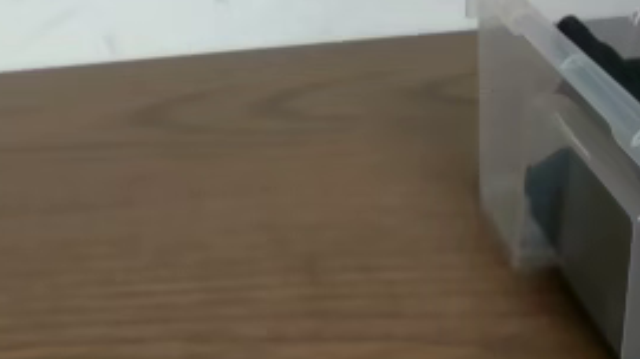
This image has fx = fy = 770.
[request] What's the depth of the point at [74, 119] in this frame? I need it in inches. Number only.
[reply] 20.5
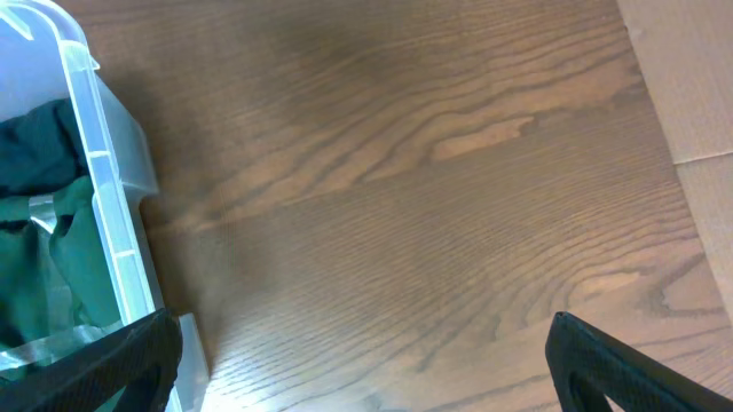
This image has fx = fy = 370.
[request] What's the depth of the point at [347, 342] in this frame? I need it in inches. Number only.
[reply] 12.8
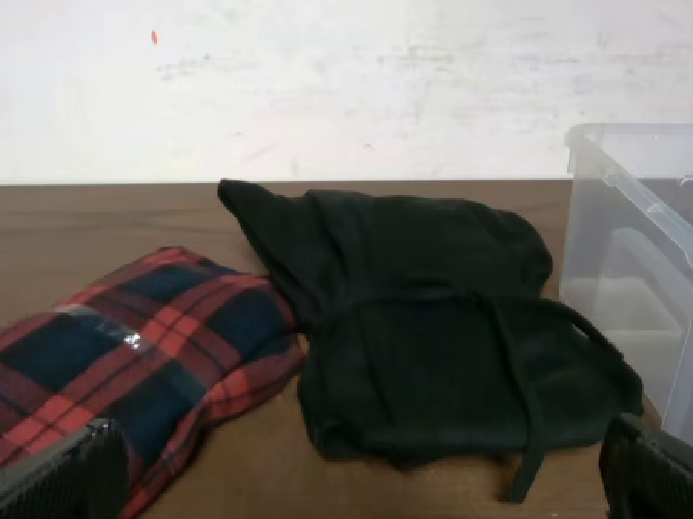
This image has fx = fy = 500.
[request] What's the depth of the point at [513, 240] in this frame? I need it in inches. Number only.
[reply] 14.9
